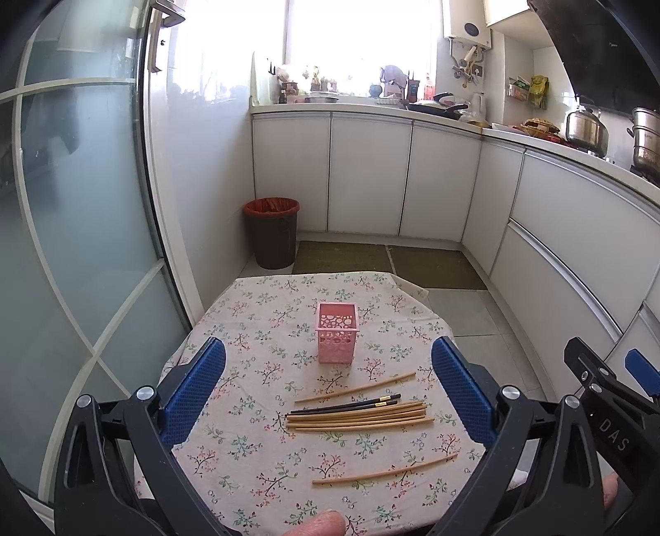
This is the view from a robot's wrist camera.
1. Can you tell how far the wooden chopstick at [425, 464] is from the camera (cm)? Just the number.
29.9
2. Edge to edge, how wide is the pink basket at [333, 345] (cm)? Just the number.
6.9
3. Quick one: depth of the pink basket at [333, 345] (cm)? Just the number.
45.0
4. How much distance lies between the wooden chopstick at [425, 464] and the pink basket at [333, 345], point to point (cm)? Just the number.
27.5
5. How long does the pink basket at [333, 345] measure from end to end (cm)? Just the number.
11.9
